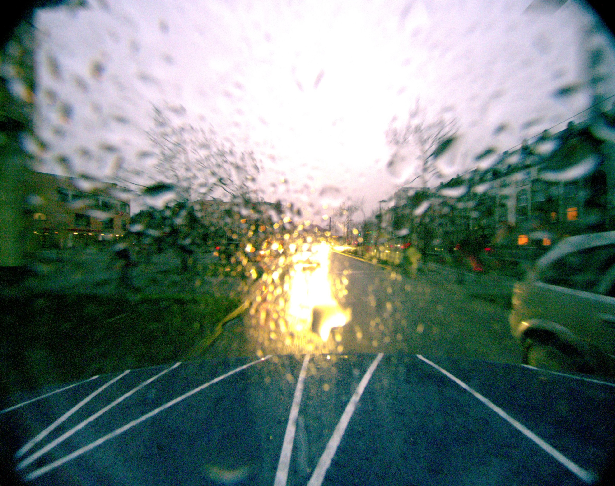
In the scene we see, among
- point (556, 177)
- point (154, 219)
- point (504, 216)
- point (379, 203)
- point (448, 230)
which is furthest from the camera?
point (448, 230)

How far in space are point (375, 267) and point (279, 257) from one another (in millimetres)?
11405

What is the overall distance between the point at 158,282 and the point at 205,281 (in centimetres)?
167

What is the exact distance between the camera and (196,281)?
354 inches

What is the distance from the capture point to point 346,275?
10.9m

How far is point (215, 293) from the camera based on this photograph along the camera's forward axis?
23.9 ft

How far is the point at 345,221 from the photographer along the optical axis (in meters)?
35.5

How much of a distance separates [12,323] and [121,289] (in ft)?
7.27

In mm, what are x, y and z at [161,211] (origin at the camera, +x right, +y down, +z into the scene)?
(-18787, -4338, 27528)

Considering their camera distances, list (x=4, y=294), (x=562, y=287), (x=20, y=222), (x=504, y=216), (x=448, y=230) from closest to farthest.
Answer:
(x=562, y=287) < (x=4, y=294) < (x=20, y=222) < (x=504, y=216) < (x=448, y=230)

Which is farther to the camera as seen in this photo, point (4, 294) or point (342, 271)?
point (342, 271)

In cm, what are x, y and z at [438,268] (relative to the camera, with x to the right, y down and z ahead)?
(746, 135, 1246)

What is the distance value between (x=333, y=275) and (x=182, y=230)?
25.6 metres

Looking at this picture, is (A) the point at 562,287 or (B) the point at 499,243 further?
(B) the point at 499,243

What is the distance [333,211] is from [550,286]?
3472cm

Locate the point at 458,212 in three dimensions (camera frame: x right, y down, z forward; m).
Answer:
(5.26, -1.17, 7.59)

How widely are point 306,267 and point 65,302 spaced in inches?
420

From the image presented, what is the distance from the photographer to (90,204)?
42.7m

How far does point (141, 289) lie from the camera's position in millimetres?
7349

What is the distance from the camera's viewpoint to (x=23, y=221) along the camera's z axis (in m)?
9.49

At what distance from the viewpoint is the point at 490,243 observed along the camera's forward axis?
42.8m

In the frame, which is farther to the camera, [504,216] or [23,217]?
[504,216]

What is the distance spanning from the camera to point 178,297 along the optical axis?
21.5 feet
